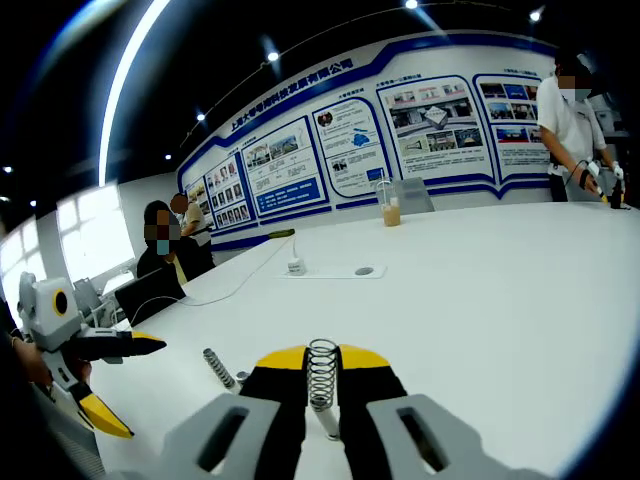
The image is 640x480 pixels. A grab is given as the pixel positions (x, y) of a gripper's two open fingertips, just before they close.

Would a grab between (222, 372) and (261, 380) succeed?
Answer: No

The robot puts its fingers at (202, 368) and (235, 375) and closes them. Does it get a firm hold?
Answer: Yes

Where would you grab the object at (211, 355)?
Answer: [[207, 376], [230, 362]]

